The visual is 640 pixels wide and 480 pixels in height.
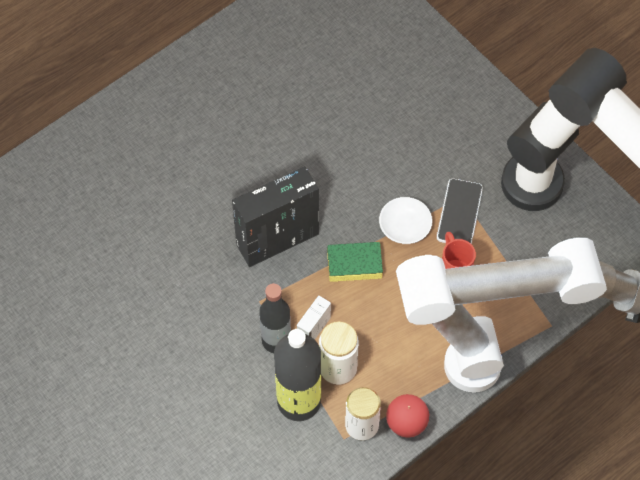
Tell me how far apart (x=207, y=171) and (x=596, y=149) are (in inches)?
49.65

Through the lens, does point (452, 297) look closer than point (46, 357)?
Yes

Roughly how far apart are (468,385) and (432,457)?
2.325ft

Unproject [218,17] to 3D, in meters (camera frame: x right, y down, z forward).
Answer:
(-0.229, -0.503, 3.655)

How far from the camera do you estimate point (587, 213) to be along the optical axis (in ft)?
11.227

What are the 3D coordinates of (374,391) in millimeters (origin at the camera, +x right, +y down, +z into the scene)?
(105, 291, 3107)

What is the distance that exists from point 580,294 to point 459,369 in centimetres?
30.0

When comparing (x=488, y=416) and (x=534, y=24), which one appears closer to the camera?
(x=488, y=416)

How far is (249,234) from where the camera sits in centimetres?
323.8

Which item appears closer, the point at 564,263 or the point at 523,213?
the point at 564,263

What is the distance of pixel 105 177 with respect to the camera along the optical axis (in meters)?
3.464

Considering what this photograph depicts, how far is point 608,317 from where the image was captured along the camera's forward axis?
4045 mm

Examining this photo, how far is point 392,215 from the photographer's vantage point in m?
3.413

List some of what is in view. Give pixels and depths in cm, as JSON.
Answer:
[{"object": "phone", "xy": [460, 210], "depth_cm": 341.6}, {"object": "box", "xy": [315, 318], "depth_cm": 322.8}]

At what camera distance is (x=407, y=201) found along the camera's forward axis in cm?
341.3

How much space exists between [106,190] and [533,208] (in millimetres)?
907

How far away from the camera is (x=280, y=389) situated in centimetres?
310.0

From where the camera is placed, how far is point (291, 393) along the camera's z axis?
10.108 feet
